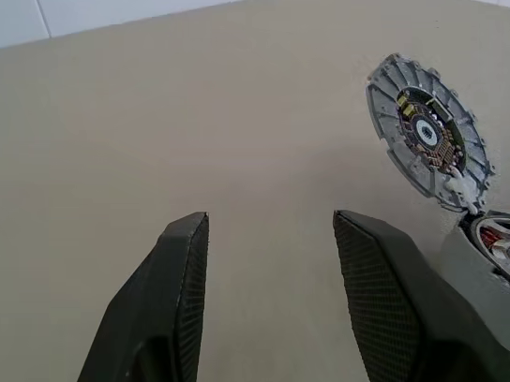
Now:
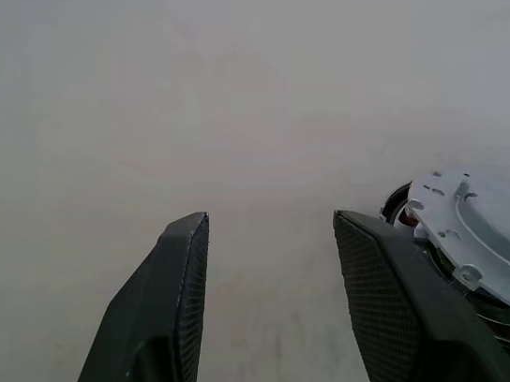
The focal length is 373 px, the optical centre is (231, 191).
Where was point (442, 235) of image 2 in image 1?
hidden
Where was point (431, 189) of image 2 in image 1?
hidden
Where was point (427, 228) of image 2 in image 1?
hidden
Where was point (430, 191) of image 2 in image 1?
hidden
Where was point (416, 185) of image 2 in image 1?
hidden
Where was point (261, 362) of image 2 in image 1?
out of view
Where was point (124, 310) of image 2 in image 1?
on the gripper
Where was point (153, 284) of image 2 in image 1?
on the gripper
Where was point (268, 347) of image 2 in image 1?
out of view
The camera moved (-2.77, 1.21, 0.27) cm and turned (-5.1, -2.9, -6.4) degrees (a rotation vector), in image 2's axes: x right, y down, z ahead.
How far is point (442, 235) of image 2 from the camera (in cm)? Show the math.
Match in image 1: hidden, so can't triangulate
Estimated depth ~ 15.7 cm
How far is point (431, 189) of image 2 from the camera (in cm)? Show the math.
Match in image 1: hidden, so can't triangulate
Estimated depth ~ 17.7 cm
